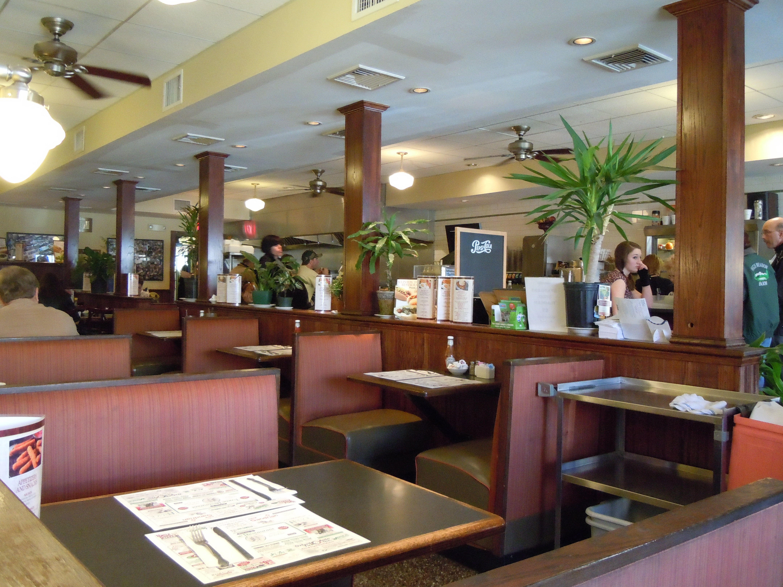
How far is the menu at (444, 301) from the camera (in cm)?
420.6
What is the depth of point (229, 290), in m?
6.466
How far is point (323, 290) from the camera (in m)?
4.925
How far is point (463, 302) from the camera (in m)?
4.013
